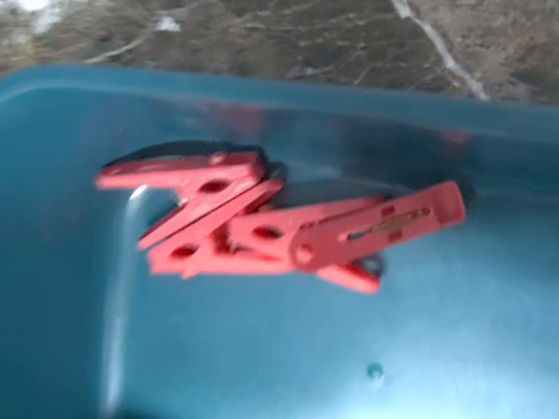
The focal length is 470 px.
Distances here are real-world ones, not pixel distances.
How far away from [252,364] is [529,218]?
11.4 centimetres

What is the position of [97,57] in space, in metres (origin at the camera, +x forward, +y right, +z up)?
(0.214, -0.072, 0.059)

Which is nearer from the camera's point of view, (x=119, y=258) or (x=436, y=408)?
(x=436, y=408)

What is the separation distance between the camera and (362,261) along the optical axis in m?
0.164

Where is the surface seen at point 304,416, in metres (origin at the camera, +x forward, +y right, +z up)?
(0.178, 0.011, -0.071)

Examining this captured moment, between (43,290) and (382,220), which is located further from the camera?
(43,290)

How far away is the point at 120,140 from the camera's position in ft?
0.580

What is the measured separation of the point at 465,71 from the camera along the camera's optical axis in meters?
0.148

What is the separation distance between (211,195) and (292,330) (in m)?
0.055

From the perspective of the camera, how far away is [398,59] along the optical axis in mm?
158

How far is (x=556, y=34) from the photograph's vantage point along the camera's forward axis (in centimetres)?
13.4

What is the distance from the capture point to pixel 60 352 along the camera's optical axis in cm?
19.8

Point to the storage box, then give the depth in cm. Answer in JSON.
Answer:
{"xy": [451, 375], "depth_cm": 15.3}

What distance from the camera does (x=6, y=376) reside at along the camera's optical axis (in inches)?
7.20

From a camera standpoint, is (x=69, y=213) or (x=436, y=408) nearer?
(x=436, y=408)

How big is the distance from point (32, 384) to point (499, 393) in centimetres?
16.3

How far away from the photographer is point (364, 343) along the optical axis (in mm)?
166
